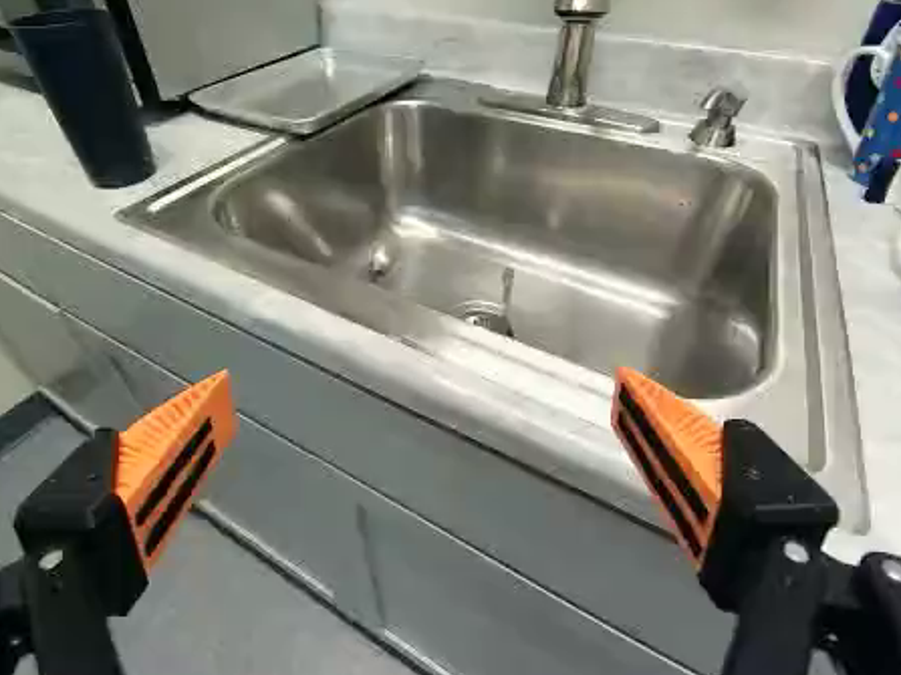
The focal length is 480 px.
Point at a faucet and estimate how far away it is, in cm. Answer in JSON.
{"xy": [720, 103], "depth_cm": 55.4}
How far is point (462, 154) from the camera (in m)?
0.730
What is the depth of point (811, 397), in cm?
29.8
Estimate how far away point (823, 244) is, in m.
0.425
